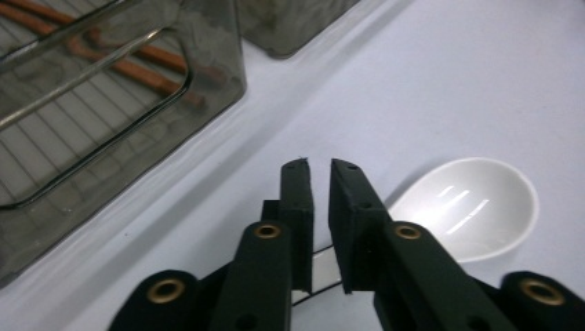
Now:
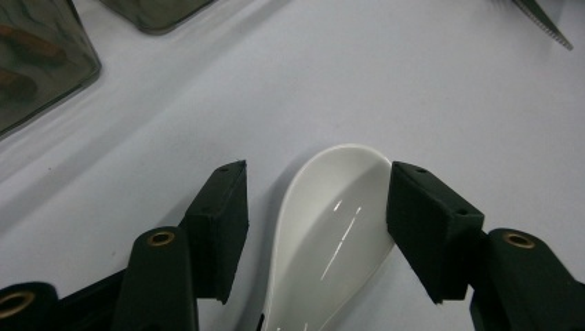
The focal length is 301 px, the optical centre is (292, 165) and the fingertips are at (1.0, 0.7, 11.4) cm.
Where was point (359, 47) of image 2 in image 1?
[453, 62]
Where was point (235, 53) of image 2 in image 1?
[344, 71]
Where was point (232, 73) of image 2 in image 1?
[344, 89]
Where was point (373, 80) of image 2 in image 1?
[468, 92]
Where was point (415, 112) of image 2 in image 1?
[511, 120]
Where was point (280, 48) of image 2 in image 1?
[382, 66]
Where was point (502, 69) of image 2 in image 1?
out of view
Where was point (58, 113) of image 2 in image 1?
[219, 122]
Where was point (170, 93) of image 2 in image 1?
[297, 105]
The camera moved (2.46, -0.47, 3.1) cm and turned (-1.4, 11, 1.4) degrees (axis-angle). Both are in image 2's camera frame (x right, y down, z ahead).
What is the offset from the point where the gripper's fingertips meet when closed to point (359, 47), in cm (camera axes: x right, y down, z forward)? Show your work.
Same point in image 1: (453, 62)
Lens distortion: small, but the shift is too small to rely on once the turn is undone
Depth ≈ 17.4 cm
Right of the camera = (x − centre x) × depth ÷ focal length = (359 − 292) × 17.4 ÷ 301 = 3.9 cm
Down from the camera = (y − centre y) × depth ÷ focal length = (47 − 165) × 17.4 ÷ 301 = -6.8 cm
From the fingertips = (right, down, depth) − fingertips = (3.9, -6.8, 17.4) − (1.0, 0.7, 11.4) = (2.9, -7.5, 6.0) cm
Would the fingertips close on that exact spot? no
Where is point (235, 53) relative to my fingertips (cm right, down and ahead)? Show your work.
Same point in image 1: (344, 71)
Lens distortion: small
With the camera's turn undone = (344, 71) rotated by (1.4, -11, -1.4) degrees = (284, 64)
Parallax in x = 284 − 235 = 49 px
Pixels from centre = 284 − 292 = -8 px
Depth = (focal length × move right − pixels from centre × move ahead) ÷ parallax = (301 × 2.46 − (-8) × 3.1) ÷ 49 = (740.46 − (-24.8)) ÷ 49 = 765.26 ÷ 49 = 15.6 cm
Right of the camera = (x − centre x) × depth ÷ focal length = (235 − 292) × 15.6 ÷ 301 = -3.0 cm
Down from the camera = (y − centre y) × depth ÷ focal length = (53 − 165) × 15.6 ÷ 301 = -5.8 cm
From the fingertips = (right, down, depth) − fingertips = (-3.0, -5.8, 15.6) − (1.0, 0.7, 11.4) = (-4.0, -6.5, 4.2) cm
Would the fingertips close on that exact spot? no
